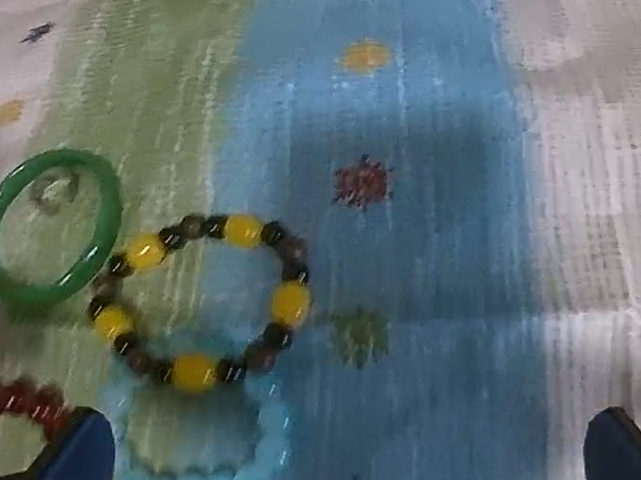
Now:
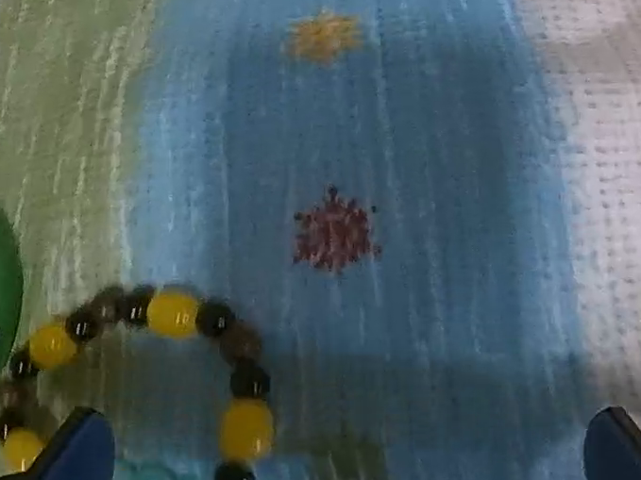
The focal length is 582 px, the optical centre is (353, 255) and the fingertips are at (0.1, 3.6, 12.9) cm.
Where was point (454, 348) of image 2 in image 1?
[441, 262]
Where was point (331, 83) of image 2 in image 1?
[368, 87]
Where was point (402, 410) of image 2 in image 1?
[402, 299]
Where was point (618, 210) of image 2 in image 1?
[563, 178]
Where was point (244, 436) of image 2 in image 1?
[289, 305]
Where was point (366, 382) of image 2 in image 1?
[378, 279]
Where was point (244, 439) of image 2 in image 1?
[289, 308]
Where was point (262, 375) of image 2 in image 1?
[306, 270]
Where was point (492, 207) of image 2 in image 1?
[473, 174]
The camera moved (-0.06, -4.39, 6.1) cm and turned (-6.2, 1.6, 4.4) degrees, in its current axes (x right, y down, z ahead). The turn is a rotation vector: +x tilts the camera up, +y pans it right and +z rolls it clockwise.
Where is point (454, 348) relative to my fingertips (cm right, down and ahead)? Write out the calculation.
Same point in image 1: (441, 262)
Lens distortion: small
With the camera's turn undone = (441, 262) rotated by (6.2, -1.6, -4.4) degrees = (423, 193)
Shift in y = 193 − 348 = -155 px
Pixels from centre = 193 − 255 = -62 px
Depth = (focal length × move down − pixels from centre × move ahead) ÷ shift = (582 × (-4.39) − (-62) × 6.1) ÷ (-155) = (-2554.98 − (-378.2)) ÷ (-155) = -2176.78 ÷ (-155) = 14.0 cm
Right of the camera = (x − centre x) × depth ÷ focal length = (454 − 353) × 14.0 ÷ 582 = 2.4 cm
Down from the camera = (y − centre y) × depth ÷ focal length = (348 − 255) × 14.0 ÷ 582 = 2.2 cm
From the fingertips = (right, down, depth) − fingertips = (2.4, 2.2, 14.0) − (0.1, 3.6, 12.9) = (2.3, -1.4, 1.1) cm
Between the fingers? maybe
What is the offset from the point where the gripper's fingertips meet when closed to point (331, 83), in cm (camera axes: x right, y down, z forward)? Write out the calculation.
Same point in image 1: (368, 87)
Lens distortion: small
With the camera's turn undone = (368, 87) rotated by (6.2, -1.6, -4.4) degrees = (336, 16)
Shift in y = 16 − 83 = -67 px
Pixels from centre = 16 − 255 = -239 px
Depth = (focal length × move down − pixels from centre × move ahead) ÷ shift = (582 × (-4.39) − (-239) × 6.1) ÷ (-67) = (-2554.98 − (-1457.9)) ÷ (-67) = -1097.08 ÷ (-67) = 16.4 cm
Right of the camera ≈ -0.6 cm
Down from the camera ≈ -5.0 cm
From the fingertips = (right, down, depth) − fingertips = (-0.6, -5.0, 16.4) − (0.1, 3.6, 12.9) = (-0.7, -8.6, 3.5) cm
Between the fingers? no
